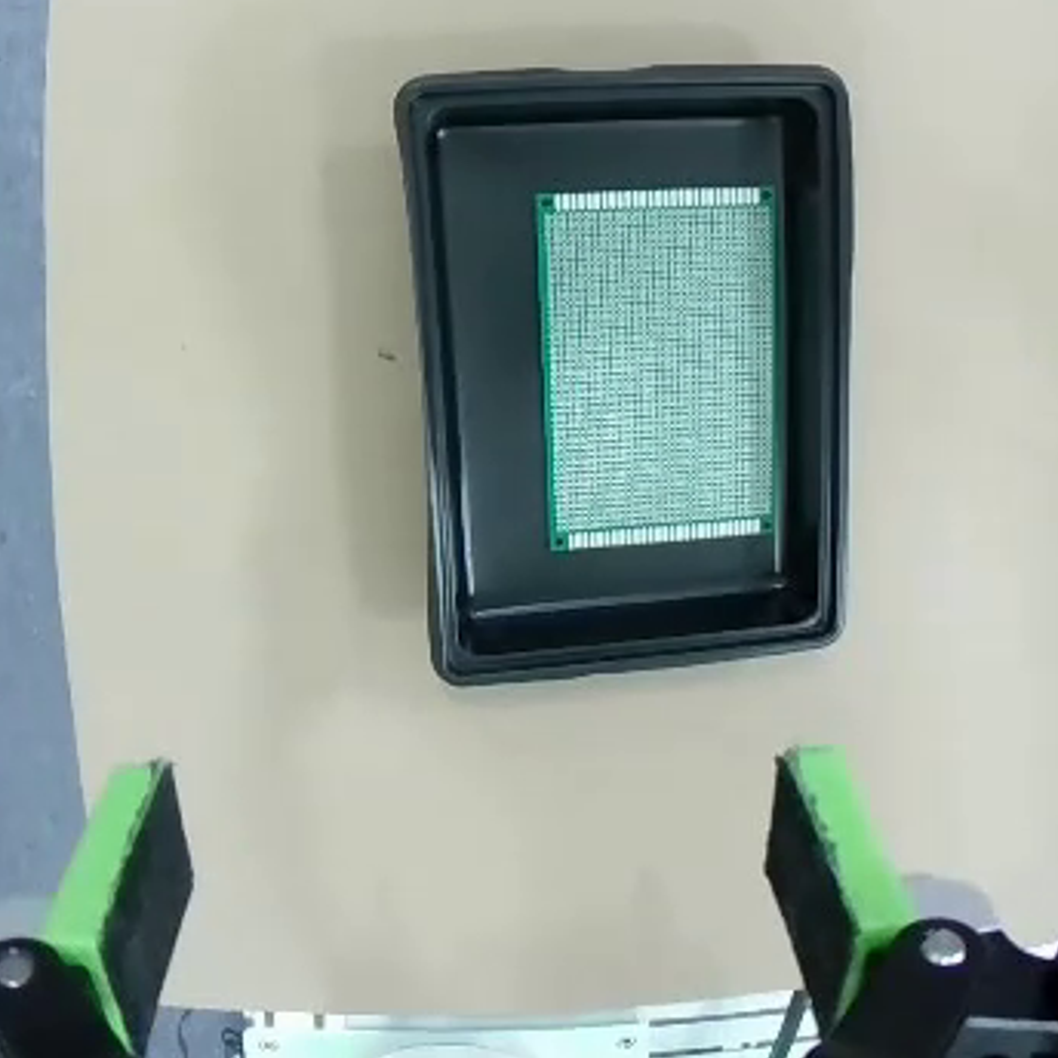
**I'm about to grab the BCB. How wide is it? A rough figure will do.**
Approximately 3 inches.

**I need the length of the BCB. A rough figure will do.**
I'd guess 5 inches.

